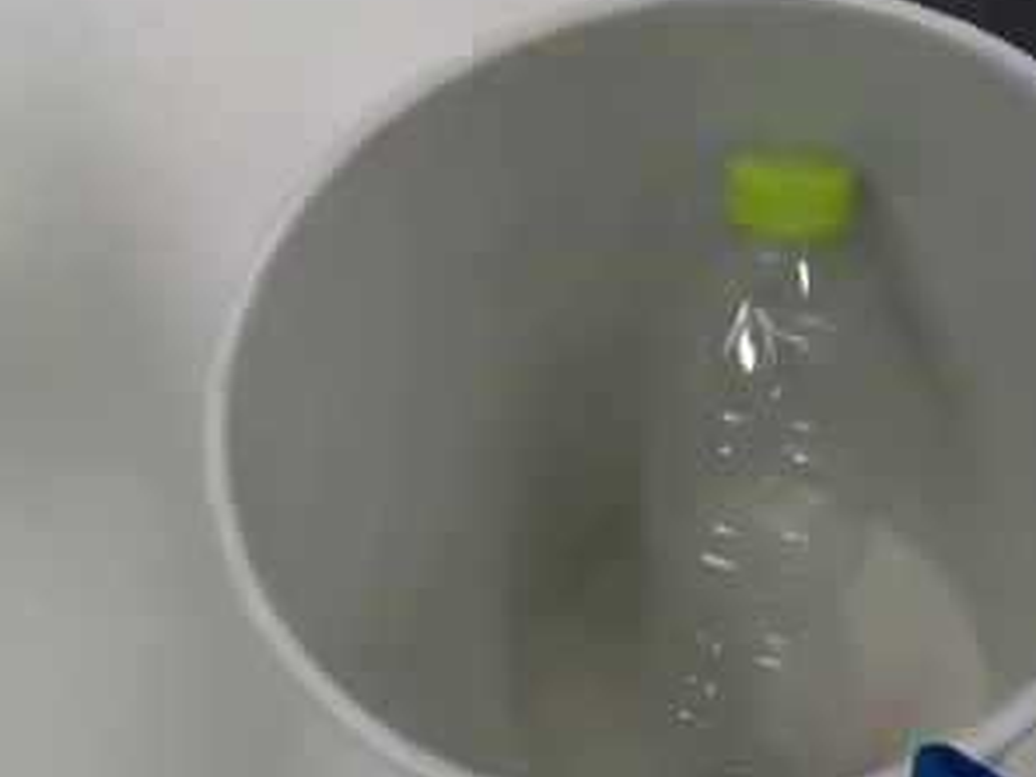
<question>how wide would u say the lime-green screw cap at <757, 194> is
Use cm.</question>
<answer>approx. 3.0 cm</answer>
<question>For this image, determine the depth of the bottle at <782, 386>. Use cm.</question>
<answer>approx. 44.5 cm</answer>
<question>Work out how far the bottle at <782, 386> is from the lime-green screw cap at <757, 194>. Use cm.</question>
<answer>approx. 11.4 cm</answer>
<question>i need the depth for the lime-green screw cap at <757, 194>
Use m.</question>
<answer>approx. 0.347 m</answer>
